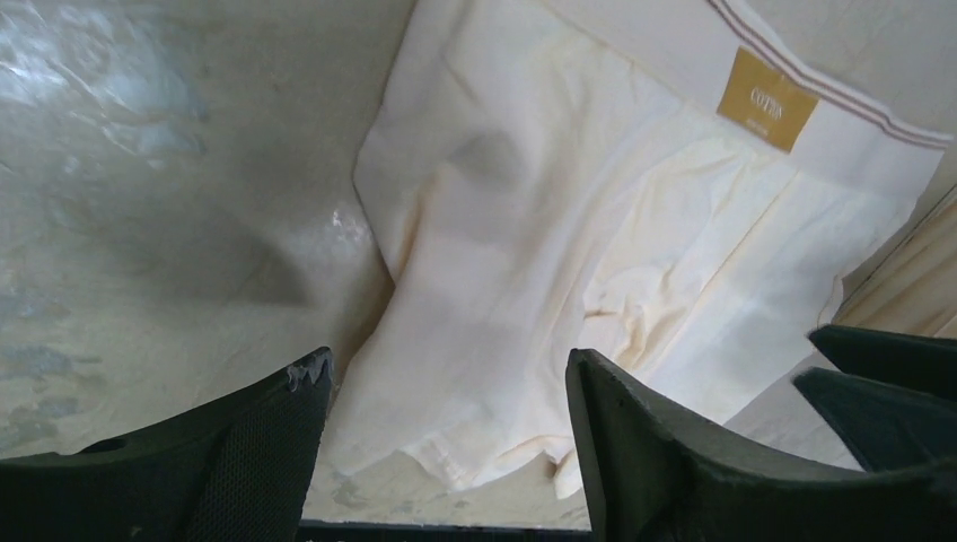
For alignment with the gold COTTON label at (765,102), would you move the gripper left or right?
=> right
How far is it, along the gripper's heading, from the fingertips to the gold COTTON label at (765,102)?
=> 10.3 cm
The gripper needs to line up with the white cloth at (593,220); what side-to-side move does that take?
=> 5.0 cm to the right
If the hand keeps moving straight where it points, how far until the fingertips are level with the white cloth at (593,220)?
=> 6.4 cm
